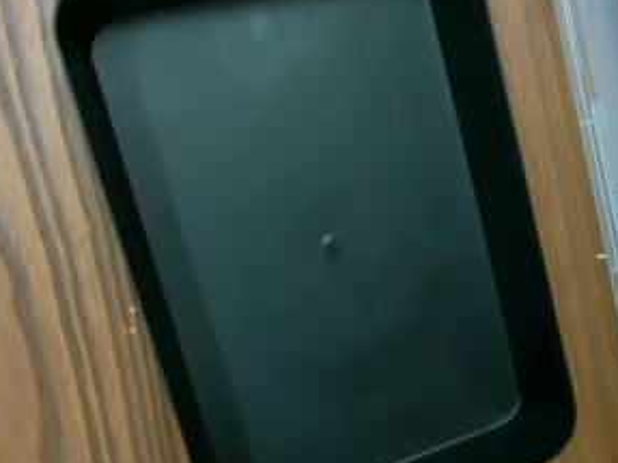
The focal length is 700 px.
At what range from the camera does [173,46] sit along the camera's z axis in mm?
340

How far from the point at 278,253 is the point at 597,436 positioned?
8.56 inches

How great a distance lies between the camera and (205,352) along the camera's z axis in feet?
1.131

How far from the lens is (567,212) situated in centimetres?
38.2

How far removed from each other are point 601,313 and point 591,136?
0.102m

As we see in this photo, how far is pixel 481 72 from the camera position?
0.351 m

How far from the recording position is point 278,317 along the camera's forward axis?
0.352 m

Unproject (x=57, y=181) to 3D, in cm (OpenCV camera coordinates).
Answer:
(-11.2, -2.2, 33.0)

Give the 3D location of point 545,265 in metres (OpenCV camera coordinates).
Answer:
(0.121, 0.017, 0.345)

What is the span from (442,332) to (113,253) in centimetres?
17.1

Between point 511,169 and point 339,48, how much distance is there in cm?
10.6

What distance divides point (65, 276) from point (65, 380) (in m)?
0.048

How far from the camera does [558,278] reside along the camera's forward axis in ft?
1.254

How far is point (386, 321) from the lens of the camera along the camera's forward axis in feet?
1.189

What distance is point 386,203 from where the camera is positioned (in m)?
0.361

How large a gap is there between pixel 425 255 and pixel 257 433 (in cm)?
12.6

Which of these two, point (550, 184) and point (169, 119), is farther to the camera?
point (550, 184)

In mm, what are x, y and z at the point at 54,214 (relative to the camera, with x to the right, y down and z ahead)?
(-113, -7, 330)

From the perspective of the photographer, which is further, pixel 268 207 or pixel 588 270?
pixel 588 270

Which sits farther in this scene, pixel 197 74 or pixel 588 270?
pixel 588 270

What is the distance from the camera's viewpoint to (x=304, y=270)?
0.354 m
